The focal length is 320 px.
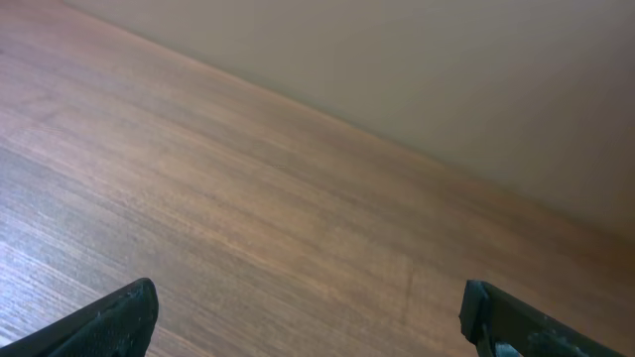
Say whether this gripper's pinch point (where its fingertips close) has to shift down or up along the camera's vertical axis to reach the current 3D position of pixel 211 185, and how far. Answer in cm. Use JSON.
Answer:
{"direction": "up", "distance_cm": 2.5}

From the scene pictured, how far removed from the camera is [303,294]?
28.3 centimetres

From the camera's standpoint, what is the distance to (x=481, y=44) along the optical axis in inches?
19.72

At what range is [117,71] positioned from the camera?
501mm

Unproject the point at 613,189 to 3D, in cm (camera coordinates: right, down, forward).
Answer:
(52.0, 2.1, 55.4)

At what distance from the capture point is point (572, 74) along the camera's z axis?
0.49 meters

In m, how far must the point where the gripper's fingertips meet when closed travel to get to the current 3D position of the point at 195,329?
0.18

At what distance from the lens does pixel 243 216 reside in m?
0.34

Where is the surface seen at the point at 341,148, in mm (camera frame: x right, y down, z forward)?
(45, -48, 527)

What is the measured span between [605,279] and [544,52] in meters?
0.34

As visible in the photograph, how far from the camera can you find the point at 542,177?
1.892ft

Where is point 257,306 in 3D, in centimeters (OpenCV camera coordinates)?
(-4.6, 10.5, 26.1)

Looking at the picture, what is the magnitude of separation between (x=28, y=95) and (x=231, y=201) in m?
0.29

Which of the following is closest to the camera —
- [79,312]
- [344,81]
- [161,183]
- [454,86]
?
[79,312]

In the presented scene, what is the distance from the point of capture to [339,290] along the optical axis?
300 mm

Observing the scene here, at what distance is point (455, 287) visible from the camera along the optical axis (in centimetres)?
35.0

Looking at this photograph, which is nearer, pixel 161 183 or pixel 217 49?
pixel 161 183

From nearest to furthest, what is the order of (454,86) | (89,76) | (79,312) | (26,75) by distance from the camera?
(79,312) → (26,75) → (89,76) → (454,86)

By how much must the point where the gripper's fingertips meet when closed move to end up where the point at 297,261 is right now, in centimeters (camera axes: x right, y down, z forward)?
(-1.6, 4.6, 21.7)

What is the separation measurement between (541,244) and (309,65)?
0.48 m

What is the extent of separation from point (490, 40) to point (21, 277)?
2.029ft

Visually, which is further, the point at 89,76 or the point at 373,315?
the point at 89,76

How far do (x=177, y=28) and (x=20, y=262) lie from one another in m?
0.53

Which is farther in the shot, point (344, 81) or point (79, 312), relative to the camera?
point (344, 81)

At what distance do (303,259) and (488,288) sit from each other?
0.24 metres

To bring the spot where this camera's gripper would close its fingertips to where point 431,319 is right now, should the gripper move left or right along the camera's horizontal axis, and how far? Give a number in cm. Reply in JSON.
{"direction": "right", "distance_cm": 11.1}

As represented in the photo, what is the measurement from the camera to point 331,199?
407 millimetres
